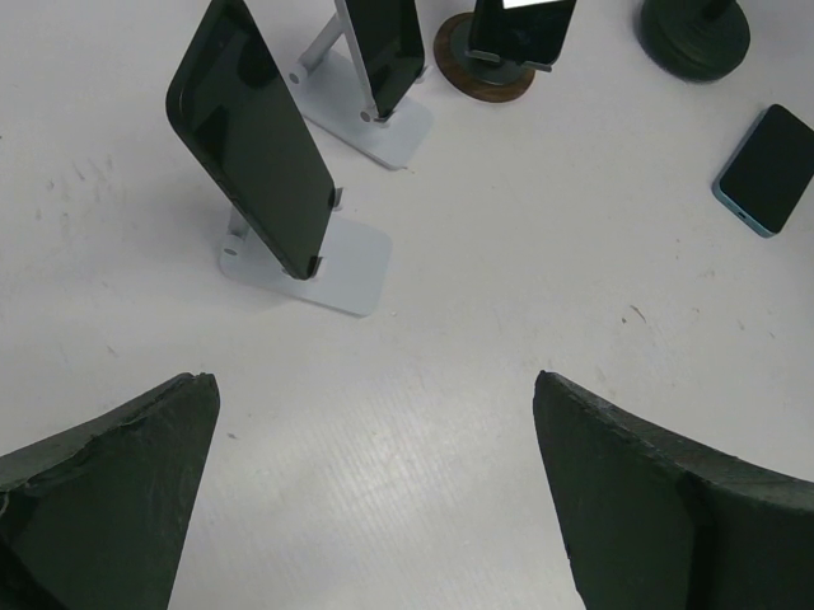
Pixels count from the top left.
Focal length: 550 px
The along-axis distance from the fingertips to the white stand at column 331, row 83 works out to 12.5 inches.
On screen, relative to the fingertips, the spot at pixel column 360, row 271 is higher.
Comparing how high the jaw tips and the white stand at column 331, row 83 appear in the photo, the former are lower.
